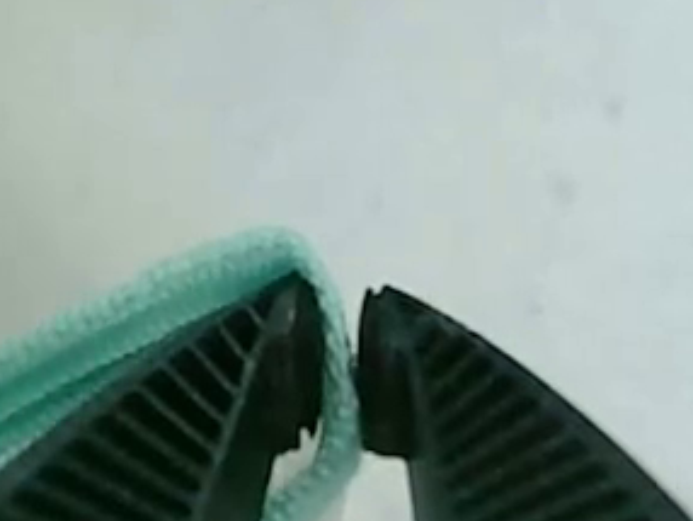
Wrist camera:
In this picture, how far from the camera is point (69,204) (inches)? Answer: 14.0 inches.
What's the depth to point (483,112) (inches)? Answer: 14.0 inches.
Depth of point (582,233) from the viewer (inches)? Answer: 13.3 inches.
Tell me the distance from the camera to point (527,18). Use inches. Answer: 14.4 inches.
Distance of point (466,316) from the lens (inches)? Answer: 13.2 inches.
At what distance from the camera does point (662,432) appear (inches)? Answer: 12.5 inches.
So how far is point (662,432) from point (207,202) (inches)? Answer: 6.1 inches.
Find the distance between point (207,202) and the camera. Use inches. Answer: 13.9 inches.
